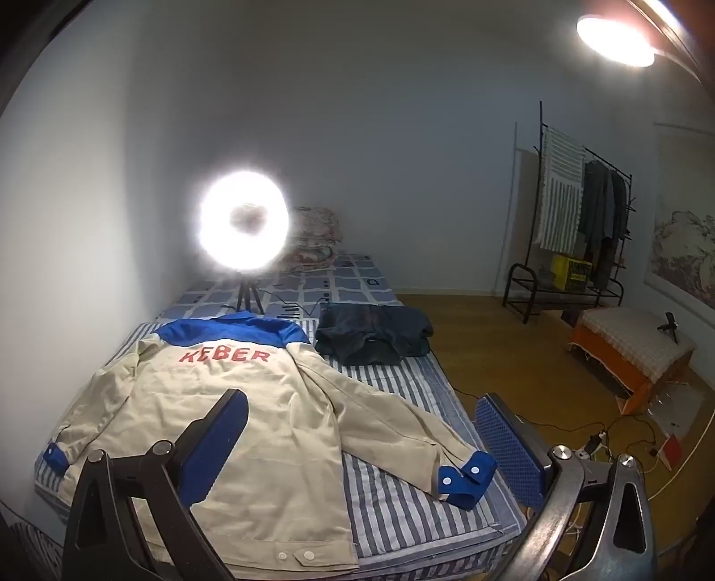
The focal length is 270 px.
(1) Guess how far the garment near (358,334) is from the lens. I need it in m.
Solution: 0.69 metres.
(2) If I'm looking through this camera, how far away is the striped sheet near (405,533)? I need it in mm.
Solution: 276 millimetres.
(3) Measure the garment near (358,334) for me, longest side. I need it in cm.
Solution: 30 centimetres.
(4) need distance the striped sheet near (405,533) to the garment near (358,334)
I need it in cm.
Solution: 48 centimetres.
